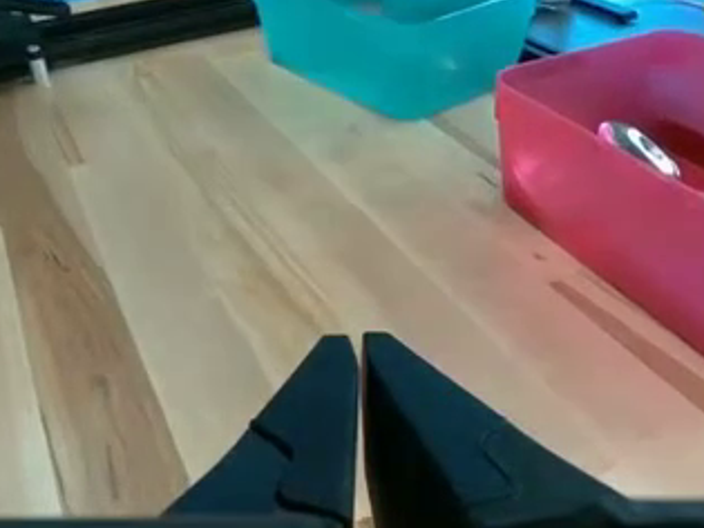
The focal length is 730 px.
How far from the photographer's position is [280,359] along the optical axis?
0.304 metres

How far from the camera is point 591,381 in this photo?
294 mm

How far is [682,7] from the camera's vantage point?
3.136 m

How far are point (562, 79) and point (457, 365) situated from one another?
0.578 feet

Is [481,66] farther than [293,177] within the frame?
Yes

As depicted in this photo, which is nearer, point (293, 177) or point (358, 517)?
point (358, 517)

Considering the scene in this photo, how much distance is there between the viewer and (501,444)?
7.3cm

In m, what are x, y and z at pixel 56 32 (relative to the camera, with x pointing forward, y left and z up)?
(0.589, 0.250, 0.196)

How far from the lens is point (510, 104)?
34.9 cm

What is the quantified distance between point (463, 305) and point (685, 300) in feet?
0.285

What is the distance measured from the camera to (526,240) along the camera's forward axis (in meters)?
0.368

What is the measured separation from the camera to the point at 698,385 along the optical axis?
291mm

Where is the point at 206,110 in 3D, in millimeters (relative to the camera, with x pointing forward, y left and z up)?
(496, 102, 106)

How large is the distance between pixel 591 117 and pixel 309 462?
381 mm

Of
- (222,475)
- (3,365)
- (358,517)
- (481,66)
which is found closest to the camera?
(222,475)

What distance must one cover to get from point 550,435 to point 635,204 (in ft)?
0.323

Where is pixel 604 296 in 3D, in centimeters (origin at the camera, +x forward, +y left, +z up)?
(33.4, -11.0, -1.4)

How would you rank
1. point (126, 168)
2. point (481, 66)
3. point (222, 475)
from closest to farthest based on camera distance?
point (222, 475) → point (126, 168) → point (481, 66)

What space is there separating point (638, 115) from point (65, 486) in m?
0.354

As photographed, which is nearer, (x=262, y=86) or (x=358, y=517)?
(x=358, y=517)

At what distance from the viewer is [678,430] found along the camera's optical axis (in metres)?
0.273

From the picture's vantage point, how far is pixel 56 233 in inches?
14.89

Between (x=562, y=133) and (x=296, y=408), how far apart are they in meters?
0.273
